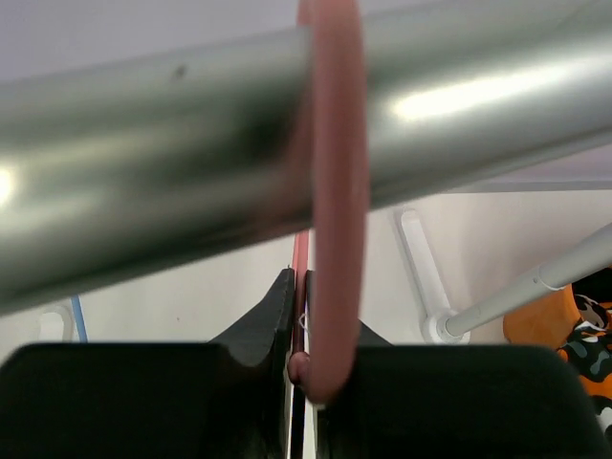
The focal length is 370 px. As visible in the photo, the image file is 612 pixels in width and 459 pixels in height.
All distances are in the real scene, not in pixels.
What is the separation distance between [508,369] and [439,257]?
561mm

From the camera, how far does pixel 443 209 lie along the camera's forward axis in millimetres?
601

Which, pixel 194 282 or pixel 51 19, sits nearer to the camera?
pixel 51 19

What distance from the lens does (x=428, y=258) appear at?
545 mm

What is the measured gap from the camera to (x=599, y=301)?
1.547 feet

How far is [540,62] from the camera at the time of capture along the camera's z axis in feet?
0.253

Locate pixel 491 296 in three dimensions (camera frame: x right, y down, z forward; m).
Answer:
(0.182, 0.063, 0.366)

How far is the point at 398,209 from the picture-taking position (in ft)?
1.954

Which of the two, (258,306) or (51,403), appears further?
(258,306)

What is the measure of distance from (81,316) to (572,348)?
58.0cm

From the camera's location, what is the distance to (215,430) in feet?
0.149

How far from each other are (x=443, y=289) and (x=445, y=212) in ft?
0.453

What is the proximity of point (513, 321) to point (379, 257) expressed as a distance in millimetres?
195

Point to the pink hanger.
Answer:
(330,191)

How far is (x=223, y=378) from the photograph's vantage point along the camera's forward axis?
0.141ft

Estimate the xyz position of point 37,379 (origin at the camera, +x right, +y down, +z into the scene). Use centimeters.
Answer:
(-2.4, 1.3, 3.2)

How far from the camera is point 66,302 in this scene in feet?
1.659

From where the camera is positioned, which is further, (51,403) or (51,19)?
(51,19)
